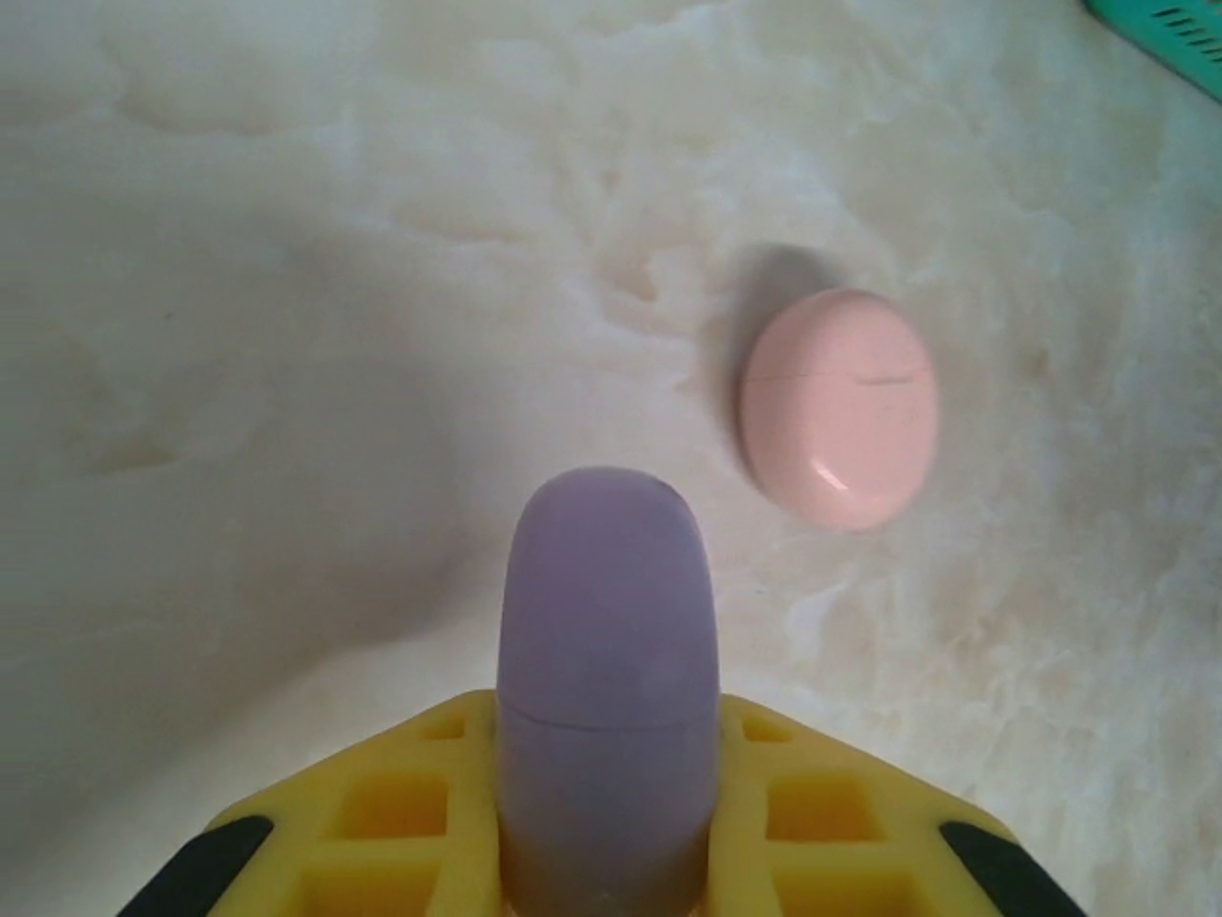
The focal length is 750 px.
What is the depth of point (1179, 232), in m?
0.293
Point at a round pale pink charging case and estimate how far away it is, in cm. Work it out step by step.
Position in the image: (837, 411)
Opposite edges: (829, 526), (849, 291)
Apparent size = sqrt((849 - 829)**2 + (526 - 291)**2) = 236 px
Real size ~ 4.7 cm
Depth = focal length * real size / apparent size = 750 * 4.7 / 236 = 14.9 cm
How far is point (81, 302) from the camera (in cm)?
9.2
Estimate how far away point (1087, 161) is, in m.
0.249
